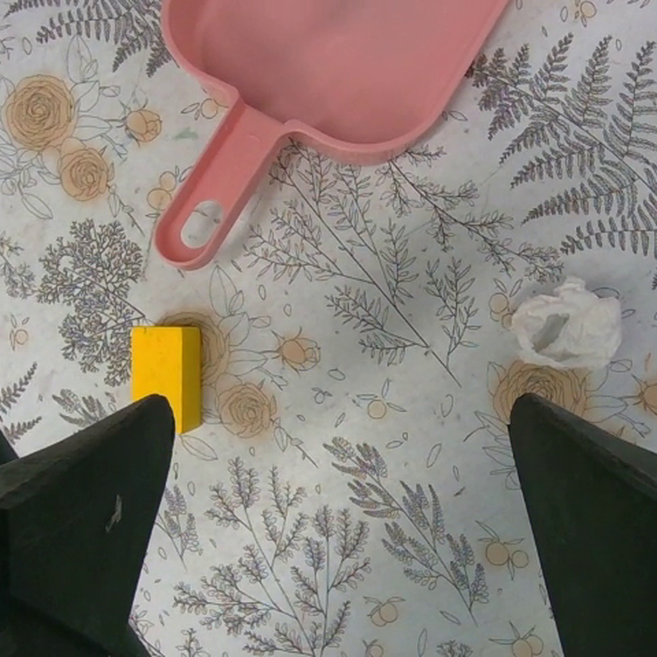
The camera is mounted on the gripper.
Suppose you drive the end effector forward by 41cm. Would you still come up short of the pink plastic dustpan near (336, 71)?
nope
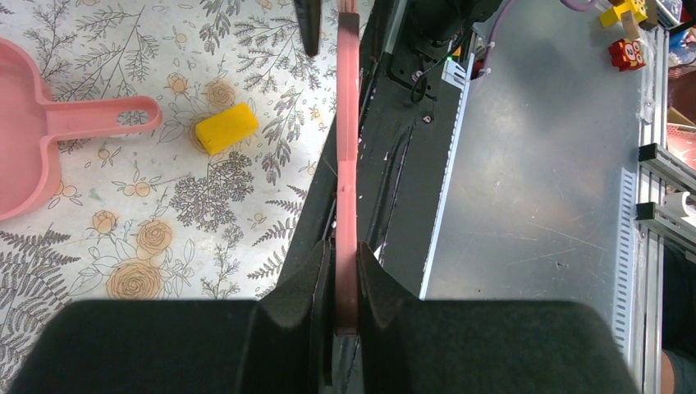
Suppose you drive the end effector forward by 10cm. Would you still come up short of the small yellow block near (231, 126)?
yep
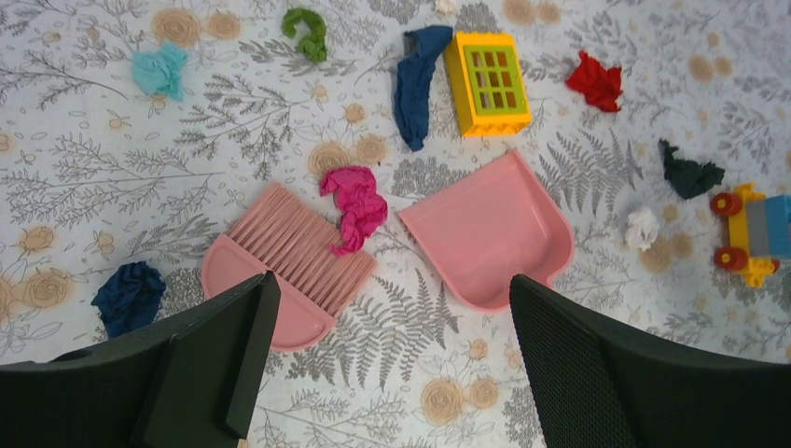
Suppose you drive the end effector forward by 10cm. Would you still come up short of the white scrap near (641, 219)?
yep
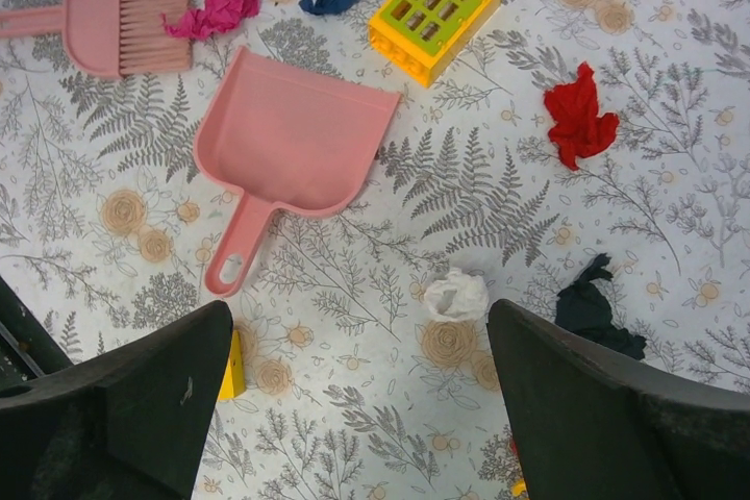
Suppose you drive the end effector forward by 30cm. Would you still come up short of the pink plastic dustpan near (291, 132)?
nope
